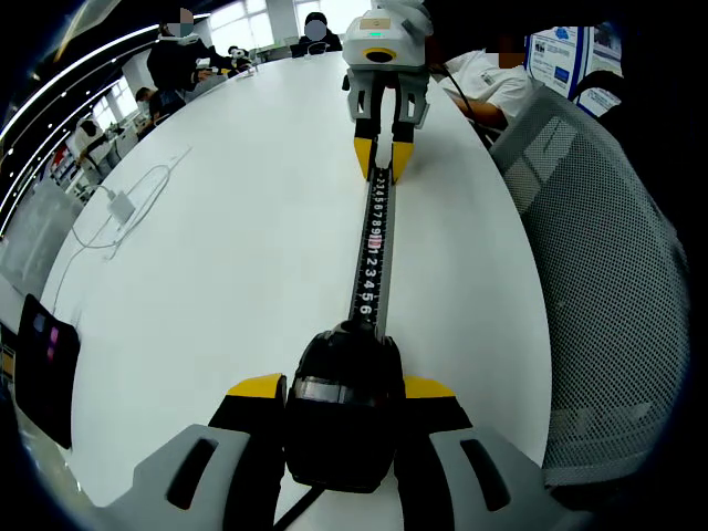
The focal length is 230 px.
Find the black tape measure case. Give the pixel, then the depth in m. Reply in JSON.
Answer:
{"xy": [344, 410], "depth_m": 0.074}

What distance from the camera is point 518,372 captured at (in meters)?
0.137

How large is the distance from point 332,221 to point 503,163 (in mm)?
281

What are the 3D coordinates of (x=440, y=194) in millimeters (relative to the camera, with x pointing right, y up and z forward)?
(103, 84, 238)

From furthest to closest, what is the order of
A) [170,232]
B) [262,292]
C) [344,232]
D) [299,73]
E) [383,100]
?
[299,73] > [383,100] > [170,232] > [344,232] > [262,292]

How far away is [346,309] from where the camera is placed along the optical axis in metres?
0.179

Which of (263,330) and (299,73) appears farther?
(299,73)

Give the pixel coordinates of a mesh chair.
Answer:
(618,278)

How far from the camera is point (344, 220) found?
8.87 inches

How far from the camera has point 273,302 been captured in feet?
0.609

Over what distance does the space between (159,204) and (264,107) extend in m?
0.347

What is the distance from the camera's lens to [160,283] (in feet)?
0.671

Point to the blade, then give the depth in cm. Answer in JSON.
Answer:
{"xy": [374, 243], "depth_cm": 20.5}

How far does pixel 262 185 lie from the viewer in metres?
0.270

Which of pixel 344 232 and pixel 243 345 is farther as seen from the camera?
pixel 344 232

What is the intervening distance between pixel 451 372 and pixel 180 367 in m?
0.225

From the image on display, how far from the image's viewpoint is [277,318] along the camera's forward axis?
0.586 ft

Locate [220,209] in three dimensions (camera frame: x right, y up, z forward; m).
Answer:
(-0.159, 0.075, 0.255)

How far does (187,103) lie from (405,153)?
1.382m

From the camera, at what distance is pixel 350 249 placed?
207 millimetres
